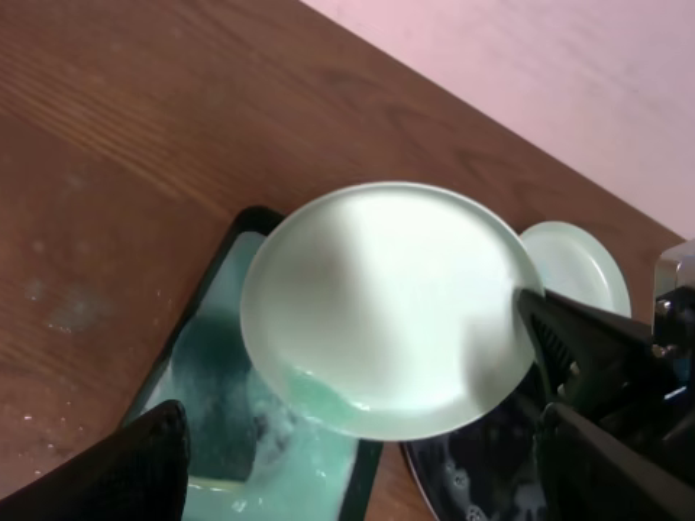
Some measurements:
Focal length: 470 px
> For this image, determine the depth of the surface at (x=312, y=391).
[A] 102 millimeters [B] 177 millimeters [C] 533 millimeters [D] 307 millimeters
[D]
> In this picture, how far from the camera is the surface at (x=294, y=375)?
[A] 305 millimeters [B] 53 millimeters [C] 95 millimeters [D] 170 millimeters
[A]
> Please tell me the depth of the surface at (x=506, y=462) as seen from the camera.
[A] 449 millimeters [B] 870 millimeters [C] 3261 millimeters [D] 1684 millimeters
[A]
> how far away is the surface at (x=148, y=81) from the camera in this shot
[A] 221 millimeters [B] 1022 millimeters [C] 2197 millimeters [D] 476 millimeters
[D]
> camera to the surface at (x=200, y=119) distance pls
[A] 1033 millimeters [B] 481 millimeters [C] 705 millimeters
[B]
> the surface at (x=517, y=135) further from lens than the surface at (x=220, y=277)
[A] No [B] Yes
[B]
